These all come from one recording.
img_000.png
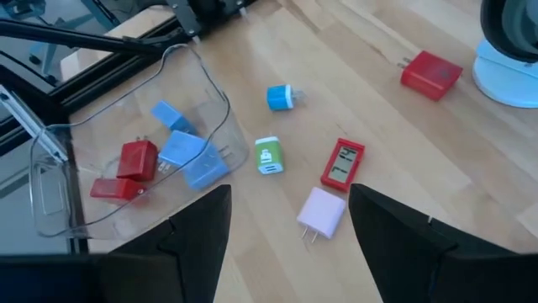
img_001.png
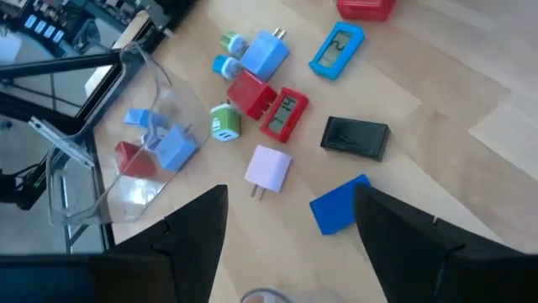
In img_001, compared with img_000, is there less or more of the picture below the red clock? More.
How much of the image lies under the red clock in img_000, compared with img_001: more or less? Less.
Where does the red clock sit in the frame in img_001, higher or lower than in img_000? Higher.
